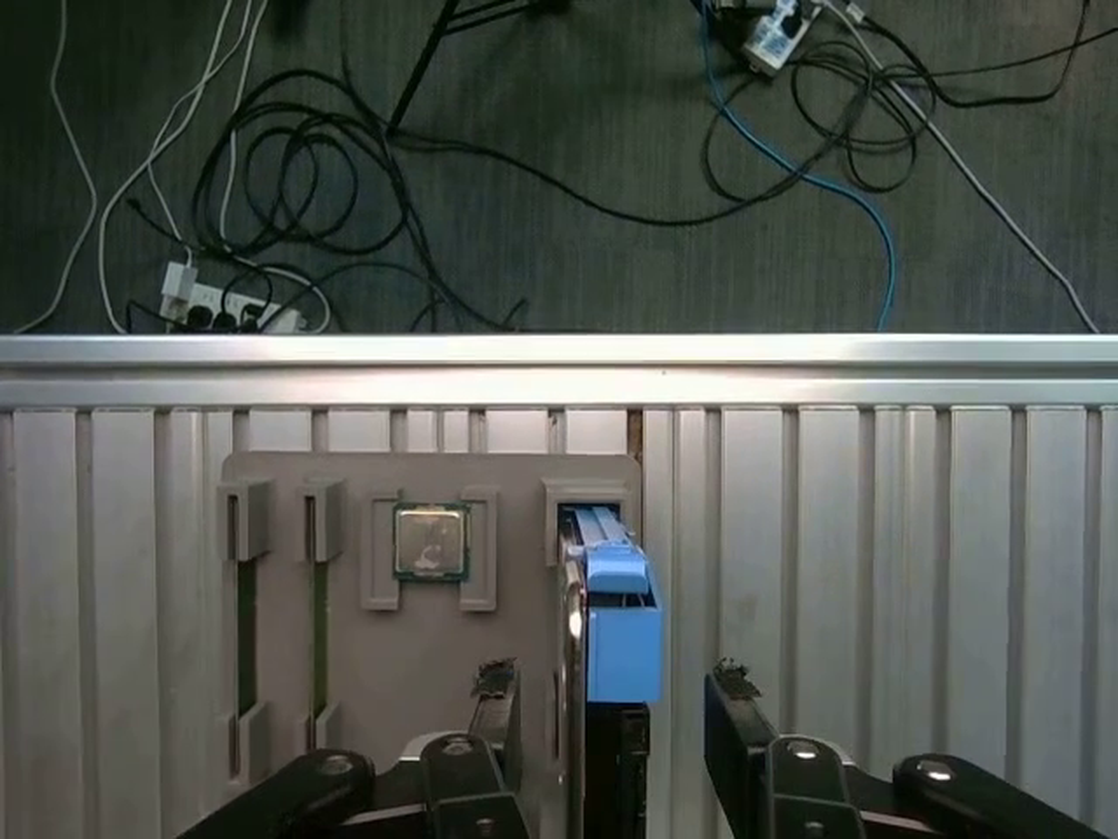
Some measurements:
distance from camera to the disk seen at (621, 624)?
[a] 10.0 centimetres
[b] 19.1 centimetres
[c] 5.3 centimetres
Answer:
b
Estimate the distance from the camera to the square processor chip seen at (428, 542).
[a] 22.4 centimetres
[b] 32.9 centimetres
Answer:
b
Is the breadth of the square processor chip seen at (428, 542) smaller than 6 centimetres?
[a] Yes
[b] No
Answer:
a
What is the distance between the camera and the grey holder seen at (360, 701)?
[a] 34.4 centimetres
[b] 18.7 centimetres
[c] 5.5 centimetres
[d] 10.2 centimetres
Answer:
a
